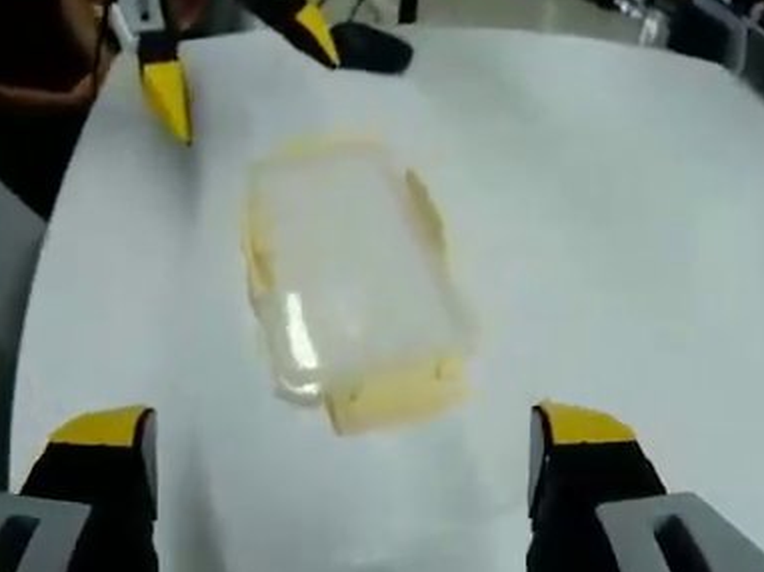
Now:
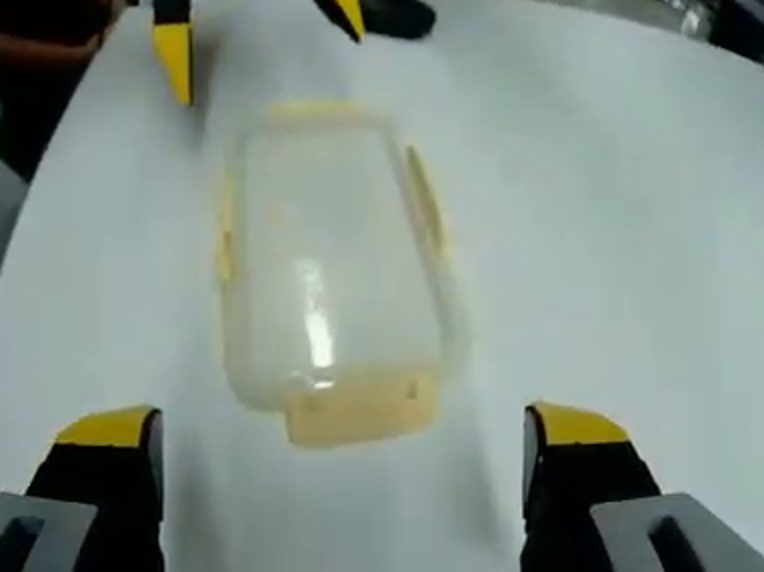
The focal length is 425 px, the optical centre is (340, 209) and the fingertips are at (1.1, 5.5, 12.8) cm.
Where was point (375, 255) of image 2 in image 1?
[386, 265]
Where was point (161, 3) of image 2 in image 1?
[146, 46]
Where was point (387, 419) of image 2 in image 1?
[420, 399]
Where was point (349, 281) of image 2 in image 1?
[366, 289]
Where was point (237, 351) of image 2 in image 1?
[280, 356]
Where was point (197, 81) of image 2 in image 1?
[192, 119]
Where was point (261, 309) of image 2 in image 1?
[295, 319]
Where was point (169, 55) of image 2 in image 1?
[166, 93]
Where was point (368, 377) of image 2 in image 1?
[397, 366]
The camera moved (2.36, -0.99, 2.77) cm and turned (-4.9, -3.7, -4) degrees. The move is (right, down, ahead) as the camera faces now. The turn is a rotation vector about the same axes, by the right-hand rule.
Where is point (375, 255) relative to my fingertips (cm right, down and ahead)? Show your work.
Match in image 1: (386, 265)
Lens distortion: small
With the camera's turn undone = (386, 265) rotated by (4.9, 3.7, 4) degrees = (411, 233)
Shift in x = 411 - 375 = 36 px
Pixels from centre = 411 - 340 = 71 px
Depth = (focal length * move right - pixels from centre * move ahead) / shift = (425 * 2.36 - 71 * 2.77) / 36 = (1003 - 196.67) / 36 = 806.33 / 36 = 22.4 cm
Right of the camera = (x - centre x) * depth / focal length = (375 - 340) * 22.4 / 425 = 1.8 cm
Down from the camera = (y - centre y) * depth / focal length = (255 - 209) * 22.4 / 425 = 2.4 cm
From the fingertips = (right, down, depth) - fingertips = (1.8, 2.4, 22.4) - (1.1, 5.5, 12.8) = (0.7, -3.1, 9.6) cm
Between the fingers? no
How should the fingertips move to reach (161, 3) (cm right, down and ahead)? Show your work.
Match in image 1: (146, 46)
Lens distortion: too large to triangulate
Depth ~ 20.5 cm
Right of the camera ~ -10.2 cm
Down from the camera ~ -11.7 cm
From the fingertips = (right, down, depth) - fingertips = (-10.2, -11.7, 20.5) - (1.1, 5.5, 12.8) = (-11.3, -17.2, 7.7) cm
Between the fingers? no
